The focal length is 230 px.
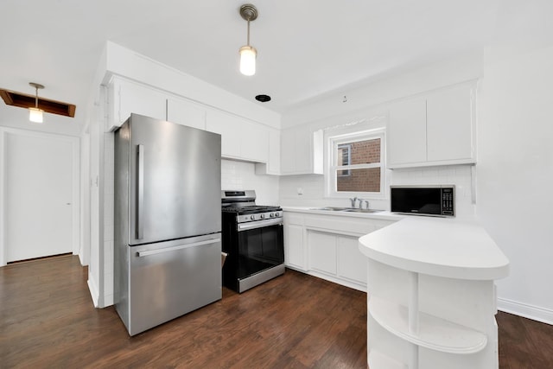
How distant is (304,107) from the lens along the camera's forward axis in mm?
3568

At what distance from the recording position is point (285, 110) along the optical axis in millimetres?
3740

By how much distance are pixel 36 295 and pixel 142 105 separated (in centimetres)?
250

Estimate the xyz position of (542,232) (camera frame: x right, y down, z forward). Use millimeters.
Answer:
(2403, 438, 2057)

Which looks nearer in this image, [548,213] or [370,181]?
[548,213]

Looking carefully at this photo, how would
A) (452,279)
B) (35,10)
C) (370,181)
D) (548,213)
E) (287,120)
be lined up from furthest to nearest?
1. (287,120)
2. (370,181)
3. (548,213)
4. (35,10)
5. (452,279)

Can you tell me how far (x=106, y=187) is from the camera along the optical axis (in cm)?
233

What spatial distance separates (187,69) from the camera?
2520 millimetres

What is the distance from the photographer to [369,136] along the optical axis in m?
3.23

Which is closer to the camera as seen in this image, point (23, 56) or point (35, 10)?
point (35, 10)

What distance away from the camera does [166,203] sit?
6.58ft

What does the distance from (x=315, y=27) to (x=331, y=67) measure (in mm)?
686

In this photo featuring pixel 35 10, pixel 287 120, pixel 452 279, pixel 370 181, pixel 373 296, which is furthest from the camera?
pixel 287 120

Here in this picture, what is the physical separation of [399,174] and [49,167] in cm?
580

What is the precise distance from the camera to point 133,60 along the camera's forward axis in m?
2.19

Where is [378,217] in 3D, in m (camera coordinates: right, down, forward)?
(1.09, 0.35, 2.45)

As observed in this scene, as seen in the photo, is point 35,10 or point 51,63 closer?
point 35,10

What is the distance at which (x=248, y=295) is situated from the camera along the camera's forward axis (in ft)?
8.34

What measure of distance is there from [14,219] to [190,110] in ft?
12.7

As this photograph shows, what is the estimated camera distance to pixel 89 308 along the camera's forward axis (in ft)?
7.58

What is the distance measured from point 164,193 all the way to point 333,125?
2393 millimetres

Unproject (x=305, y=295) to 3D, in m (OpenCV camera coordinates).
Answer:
(0.33, 1.24, 2.56)

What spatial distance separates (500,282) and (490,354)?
1880mm
